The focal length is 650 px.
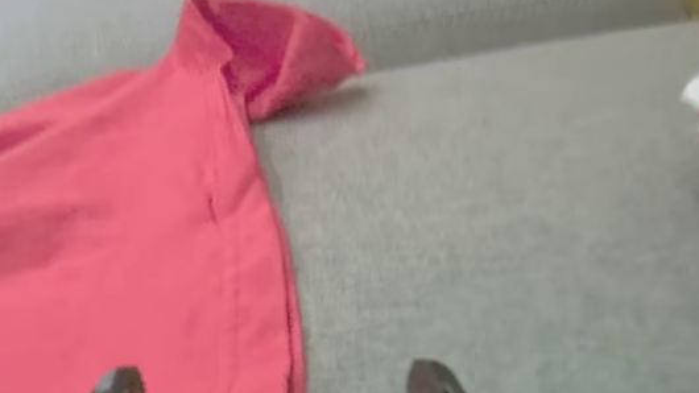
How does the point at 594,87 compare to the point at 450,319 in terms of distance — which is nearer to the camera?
the point at 450,319

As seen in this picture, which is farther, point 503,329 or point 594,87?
point 594,87

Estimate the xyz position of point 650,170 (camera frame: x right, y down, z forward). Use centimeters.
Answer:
(8.4, -0.6, 20.0)

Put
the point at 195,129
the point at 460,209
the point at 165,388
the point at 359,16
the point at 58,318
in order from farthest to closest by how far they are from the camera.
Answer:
1. the point at 359,16
2. the point at 195,129
3. the point at 460,209
4. the point at 58,318
5. the point at 165,388

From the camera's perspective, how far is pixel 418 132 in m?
0.238

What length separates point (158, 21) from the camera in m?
0.460

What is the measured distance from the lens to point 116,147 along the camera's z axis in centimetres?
23.6

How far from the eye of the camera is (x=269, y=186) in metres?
0.218

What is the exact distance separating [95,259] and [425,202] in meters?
0.099

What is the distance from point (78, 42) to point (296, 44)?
262mm

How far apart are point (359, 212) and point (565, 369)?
0.078m

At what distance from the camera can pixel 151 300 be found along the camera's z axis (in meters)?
0.167

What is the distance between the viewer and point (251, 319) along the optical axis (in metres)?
0.154

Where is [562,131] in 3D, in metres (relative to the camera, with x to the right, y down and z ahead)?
(0.067, -0.019, 0.225)

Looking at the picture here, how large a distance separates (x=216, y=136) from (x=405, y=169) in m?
0.065

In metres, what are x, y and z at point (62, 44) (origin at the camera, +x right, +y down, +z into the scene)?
(-0.199, -0.106, 0.459)

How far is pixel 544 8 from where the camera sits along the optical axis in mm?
453

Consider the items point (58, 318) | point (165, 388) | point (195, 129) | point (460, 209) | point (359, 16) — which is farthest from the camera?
point (359, 16)

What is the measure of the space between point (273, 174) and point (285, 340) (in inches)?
3.51

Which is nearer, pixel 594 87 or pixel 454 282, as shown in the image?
pixel 454 282

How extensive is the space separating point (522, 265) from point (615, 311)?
0.025 m

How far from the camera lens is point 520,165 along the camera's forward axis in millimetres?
211

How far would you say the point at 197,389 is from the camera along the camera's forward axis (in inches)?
5.36
